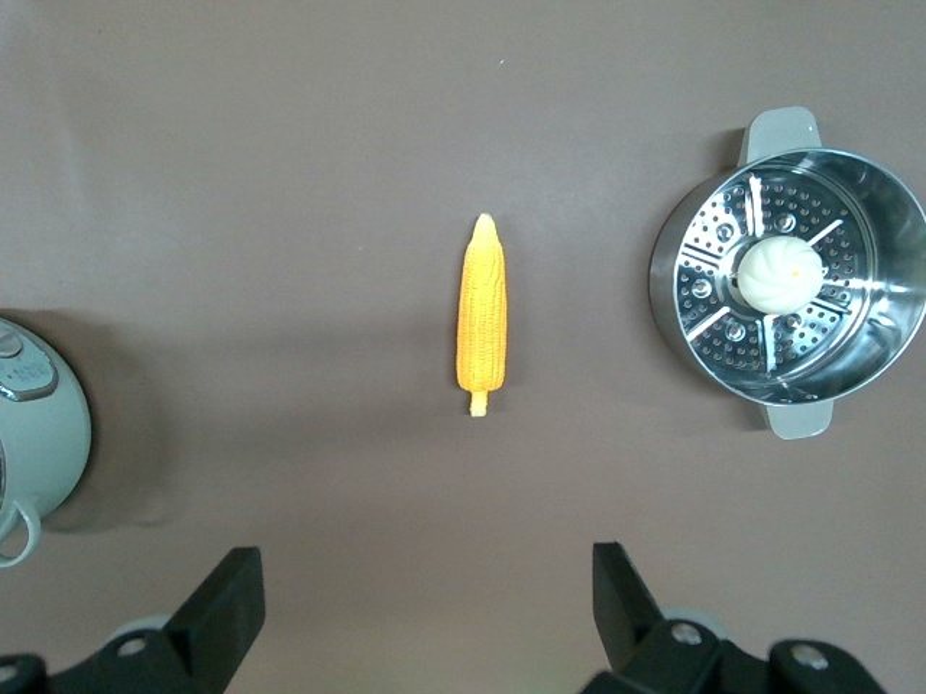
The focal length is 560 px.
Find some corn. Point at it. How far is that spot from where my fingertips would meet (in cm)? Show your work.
Where the fingertips would meet: at (429, 553), depth ≈ 16.4 cm
Corn: at (481, 321), depth ≈ 56.1 cm
Forward = object depth - fingertip depth = 56.1 - 16.4 = 39.7 cm
Right of the fingertips ≈ 2.5 cm
Down from the fingertips ≈ -8.7 cm
Straight-line distance = √(forward² + right² + down²) = √(39.7² + 2.5² + (-8.7)²) = 40.7 cm
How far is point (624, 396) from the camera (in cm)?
61.1
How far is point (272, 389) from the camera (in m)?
0.617
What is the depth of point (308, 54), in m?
0.555
